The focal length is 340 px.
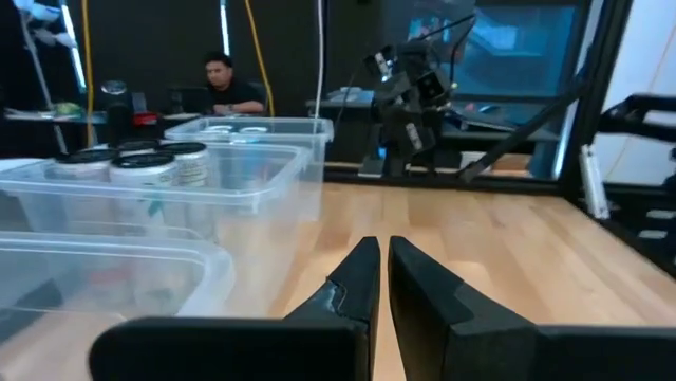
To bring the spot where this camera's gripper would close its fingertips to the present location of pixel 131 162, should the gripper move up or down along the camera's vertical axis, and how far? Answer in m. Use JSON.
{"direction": "up", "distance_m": 0.049}

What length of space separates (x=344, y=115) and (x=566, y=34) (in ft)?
6.38

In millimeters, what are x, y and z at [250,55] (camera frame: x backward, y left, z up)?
(-2839, 750, 1152)

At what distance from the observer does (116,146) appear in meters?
0.39

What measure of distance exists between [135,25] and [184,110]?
0.81 m

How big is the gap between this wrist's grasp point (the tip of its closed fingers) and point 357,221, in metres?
0.50

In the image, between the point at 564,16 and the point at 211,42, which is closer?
the point at 564,16

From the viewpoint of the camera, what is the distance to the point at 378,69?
0.57 m

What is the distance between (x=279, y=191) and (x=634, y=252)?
1.859ft

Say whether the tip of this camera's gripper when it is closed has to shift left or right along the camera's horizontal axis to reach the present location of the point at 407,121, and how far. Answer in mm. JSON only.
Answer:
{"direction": "right", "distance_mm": 99}

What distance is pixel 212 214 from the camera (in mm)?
285

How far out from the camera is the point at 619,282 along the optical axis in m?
0.45

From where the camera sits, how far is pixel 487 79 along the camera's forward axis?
7.726 ft

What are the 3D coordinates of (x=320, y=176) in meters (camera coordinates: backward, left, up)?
(-0.580, 0.034, 0.030)

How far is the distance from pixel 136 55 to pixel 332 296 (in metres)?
3.48

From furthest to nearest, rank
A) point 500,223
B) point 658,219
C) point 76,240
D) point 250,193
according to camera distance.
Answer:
point 658,219
point 500,223
point 250,193
point 76,240

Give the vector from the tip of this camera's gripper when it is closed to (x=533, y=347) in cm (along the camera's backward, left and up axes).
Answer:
(7.5, -0.9, 0.4)

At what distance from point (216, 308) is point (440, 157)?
849mm

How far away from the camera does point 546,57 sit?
7.480ft

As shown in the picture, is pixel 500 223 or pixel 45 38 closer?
pixel 500 223

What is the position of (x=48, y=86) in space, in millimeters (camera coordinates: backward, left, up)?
(-2996, 2594, 953)

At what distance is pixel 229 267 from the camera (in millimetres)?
169

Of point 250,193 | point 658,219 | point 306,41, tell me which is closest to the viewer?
point 250,193

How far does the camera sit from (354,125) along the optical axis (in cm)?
122.1

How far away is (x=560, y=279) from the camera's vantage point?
44.6cm

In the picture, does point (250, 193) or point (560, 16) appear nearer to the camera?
point (250, 193)

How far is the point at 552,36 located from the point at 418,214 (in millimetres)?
2287
